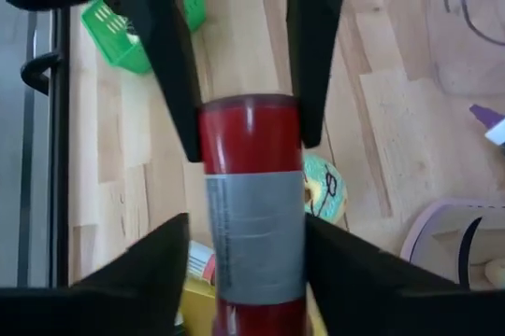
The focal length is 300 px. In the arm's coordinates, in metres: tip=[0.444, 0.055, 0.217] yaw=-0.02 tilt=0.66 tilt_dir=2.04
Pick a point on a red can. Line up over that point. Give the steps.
Red can: at (252, 201)
Going straight down, the gripper lands at: (245, 223)
Offset right in the picture: about 0.010 m
Offset up in the picture: about 0.005 m
Picture right, in the arm's axes = (cos(yaw), sin(yaw)) = (cos(-0.02), sin(-0.02)) = (1.000, -0.020)
Picture up, in the arm's axes = (-sin(yaw), cos(yaw)) = (0.020, 1.000)
Move = offset right * picture right + offset up * picture up = 0.010 * (1.000, -0.020) + 0.005 * (0.020, 1.000) = (0.010, 0.005) m
New position = tip + move = (0.444, 0.055) + (0.010, 0.005) = (0.454, 0.060) m
Length of the move = sqrt(0.010^2 + 0.005^2) = 0.011 m
Lined up before the move (within 0.02 m)? 0.011 < 0.02, so yes
